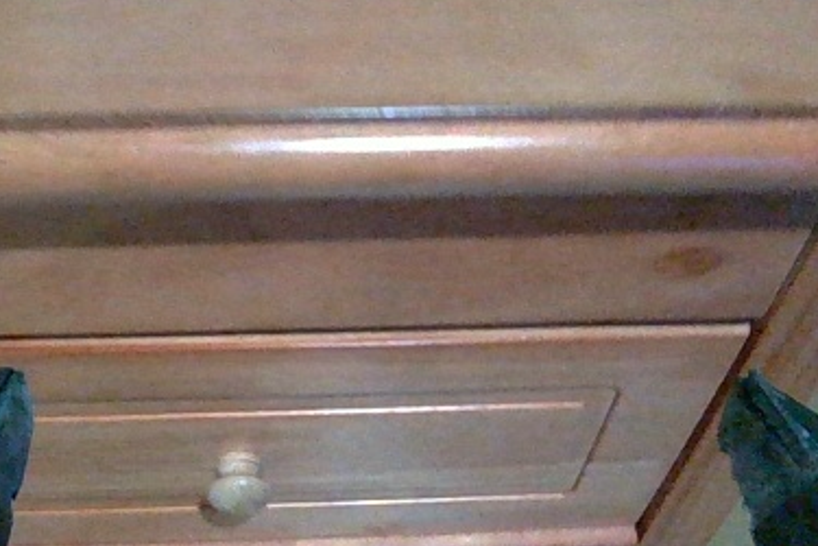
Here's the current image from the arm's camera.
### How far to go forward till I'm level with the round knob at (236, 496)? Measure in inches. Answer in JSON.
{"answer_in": 6.6}

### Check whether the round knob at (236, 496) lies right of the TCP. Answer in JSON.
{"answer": false}

